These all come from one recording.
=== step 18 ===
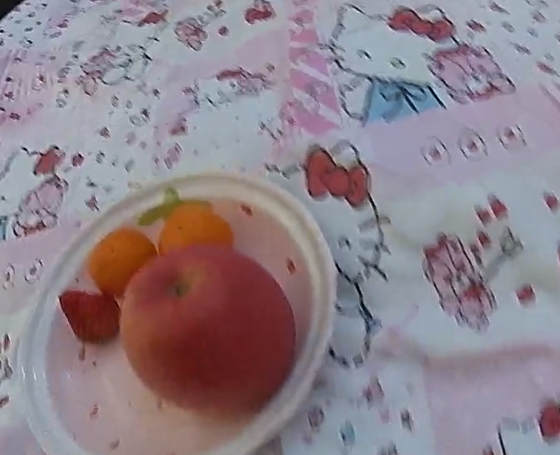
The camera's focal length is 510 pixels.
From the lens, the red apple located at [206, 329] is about 21 centimetres away.
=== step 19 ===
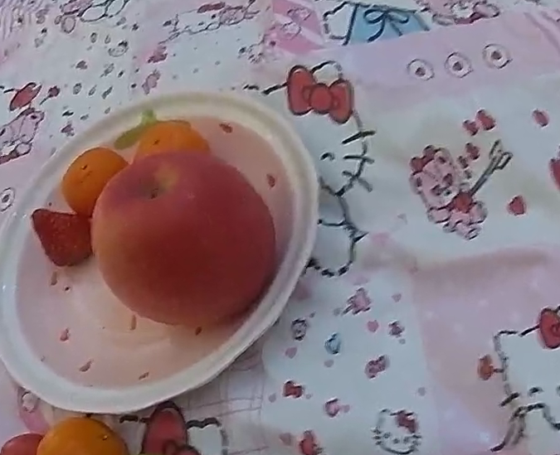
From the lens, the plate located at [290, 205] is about 25 centimetres away.
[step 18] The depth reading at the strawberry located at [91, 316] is 29 centimetres.
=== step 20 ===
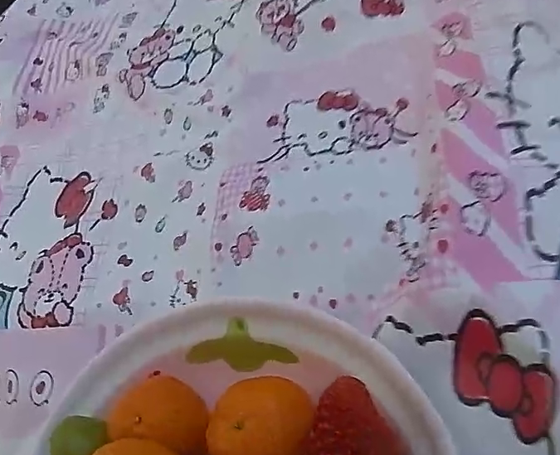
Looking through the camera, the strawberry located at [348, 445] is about 15 centimetres away.
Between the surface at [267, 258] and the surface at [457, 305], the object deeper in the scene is the surface at [267, 258].
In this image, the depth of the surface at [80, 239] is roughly 28 centimetres.
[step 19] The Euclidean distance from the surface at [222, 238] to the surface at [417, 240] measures 9 centimetres.
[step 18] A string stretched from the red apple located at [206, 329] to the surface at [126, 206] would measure 15 centimetres.
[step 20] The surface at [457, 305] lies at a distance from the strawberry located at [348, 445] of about 6 centimetres.
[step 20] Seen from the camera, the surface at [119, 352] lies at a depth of 22 centimetres.
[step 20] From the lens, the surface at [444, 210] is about 19 centimetres away.
